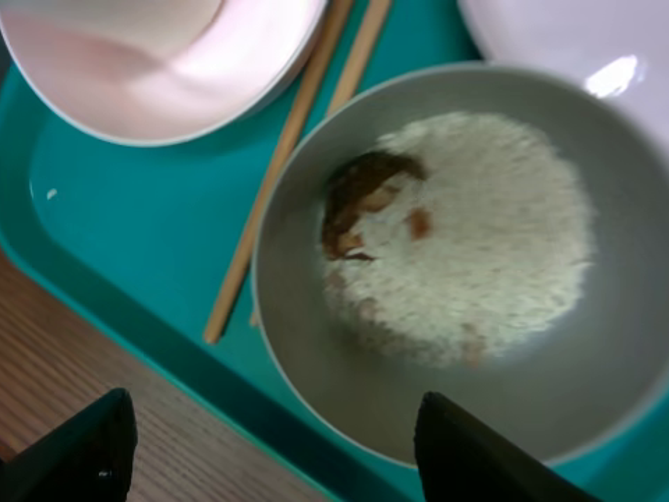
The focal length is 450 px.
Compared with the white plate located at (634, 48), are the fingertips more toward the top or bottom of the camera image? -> bottom
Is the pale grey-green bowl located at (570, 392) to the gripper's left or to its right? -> right
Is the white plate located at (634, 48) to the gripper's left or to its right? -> right
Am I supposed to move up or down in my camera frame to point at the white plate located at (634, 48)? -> up
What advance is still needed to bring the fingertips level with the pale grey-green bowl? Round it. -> 4 cm
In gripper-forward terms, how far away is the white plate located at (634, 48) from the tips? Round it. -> 9 cm
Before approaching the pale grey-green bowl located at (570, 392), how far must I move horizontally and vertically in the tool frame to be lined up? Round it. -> right: 9 cm, then down: 3 cm
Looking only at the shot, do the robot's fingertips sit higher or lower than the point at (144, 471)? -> higher
